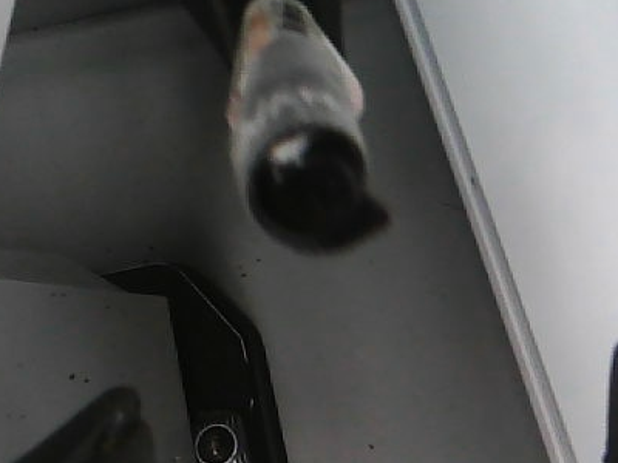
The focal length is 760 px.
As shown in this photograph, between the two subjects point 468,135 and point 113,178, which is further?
point 113,178

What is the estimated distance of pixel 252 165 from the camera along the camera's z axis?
3.61 inches

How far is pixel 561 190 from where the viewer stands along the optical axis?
1.350 ft

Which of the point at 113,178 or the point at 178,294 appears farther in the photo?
the point at 113,178

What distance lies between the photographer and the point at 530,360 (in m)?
0.434

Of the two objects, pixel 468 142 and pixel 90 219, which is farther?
pixel 90 219

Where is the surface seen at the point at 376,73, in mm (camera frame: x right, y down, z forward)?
(113, -266, 1272)

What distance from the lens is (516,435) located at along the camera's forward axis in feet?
3.550

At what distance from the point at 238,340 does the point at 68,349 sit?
35.3 cm

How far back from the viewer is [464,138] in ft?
1.554

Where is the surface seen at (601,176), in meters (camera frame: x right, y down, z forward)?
(0.153, -0.029, 0.389)

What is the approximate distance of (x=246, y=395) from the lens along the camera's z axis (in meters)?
1.008

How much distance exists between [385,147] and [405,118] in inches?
2.46

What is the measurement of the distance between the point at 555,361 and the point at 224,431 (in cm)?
57.6

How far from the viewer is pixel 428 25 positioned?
49.7cm

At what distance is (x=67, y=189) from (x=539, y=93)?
0.946m

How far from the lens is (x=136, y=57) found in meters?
1.294

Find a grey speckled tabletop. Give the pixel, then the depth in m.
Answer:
(391,386), 1.111 m
